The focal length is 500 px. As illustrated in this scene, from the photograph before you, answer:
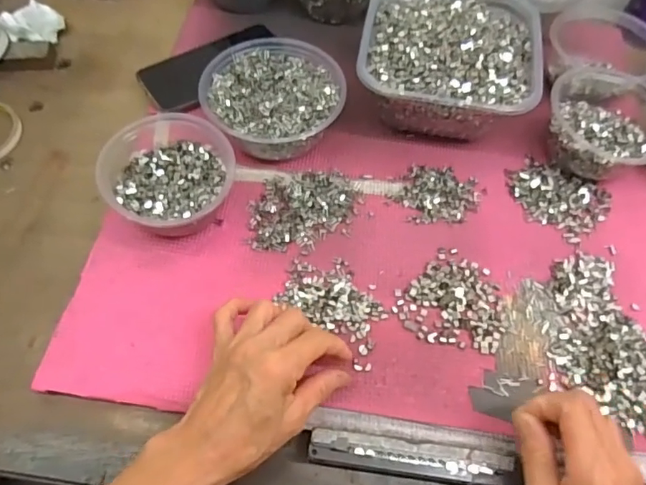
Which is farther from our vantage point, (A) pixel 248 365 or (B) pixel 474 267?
(B) pixel 474 267

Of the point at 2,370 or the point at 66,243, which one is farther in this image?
the point at 66,243

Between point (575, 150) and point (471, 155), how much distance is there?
0.097 metres

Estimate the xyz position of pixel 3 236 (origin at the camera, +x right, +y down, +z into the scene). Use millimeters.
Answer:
(-291, -6, 463)

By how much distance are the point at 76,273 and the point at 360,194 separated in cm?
26.6

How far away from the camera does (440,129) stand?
499 mm

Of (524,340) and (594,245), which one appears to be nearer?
(524,340)

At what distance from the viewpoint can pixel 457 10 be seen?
1.651ft

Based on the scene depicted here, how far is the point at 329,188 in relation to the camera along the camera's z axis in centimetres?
48.3

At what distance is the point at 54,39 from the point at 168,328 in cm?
39.2

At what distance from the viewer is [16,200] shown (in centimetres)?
48.1

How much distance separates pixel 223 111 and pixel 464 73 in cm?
22.3

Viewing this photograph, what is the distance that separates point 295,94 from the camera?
0.474 m

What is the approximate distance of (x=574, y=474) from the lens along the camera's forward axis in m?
0.296

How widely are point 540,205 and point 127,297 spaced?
38.7 centimetres

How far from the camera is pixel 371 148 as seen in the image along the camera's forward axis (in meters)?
0.521

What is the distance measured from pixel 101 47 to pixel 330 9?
27.4 centimetres

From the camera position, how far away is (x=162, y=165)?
46.6 cm

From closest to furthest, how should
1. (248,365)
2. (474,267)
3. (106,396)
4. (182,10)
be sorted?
(248,365)
(106,396)
(474,267)
(182,10)

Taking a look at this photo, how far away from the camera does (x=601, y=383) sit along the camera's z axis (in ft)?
1.287

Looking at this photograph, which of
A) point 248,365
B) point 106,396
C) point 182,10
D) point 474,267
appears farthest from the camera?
point 182,10

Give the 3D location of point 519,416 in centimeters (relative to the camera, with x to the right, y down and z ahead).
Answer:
(13.3, 11.8, 34.0)

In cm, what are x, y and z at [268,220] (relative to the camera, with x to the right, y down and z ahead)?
(-5.0, -2.1, 46.7)
